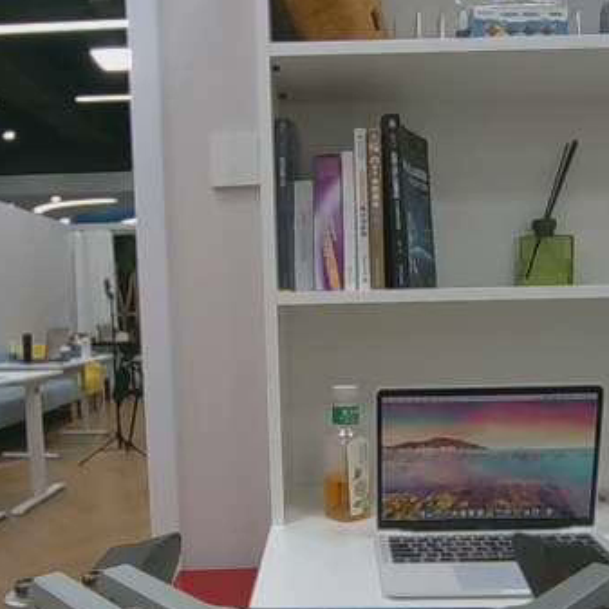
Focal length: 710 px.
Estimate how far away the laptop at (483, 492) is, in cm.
95.5
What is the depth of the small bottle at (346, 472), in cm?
106.5
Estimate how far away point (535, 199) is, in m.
1.232
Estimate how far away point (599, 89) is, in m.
1.158
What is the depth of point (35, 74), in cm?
619.2
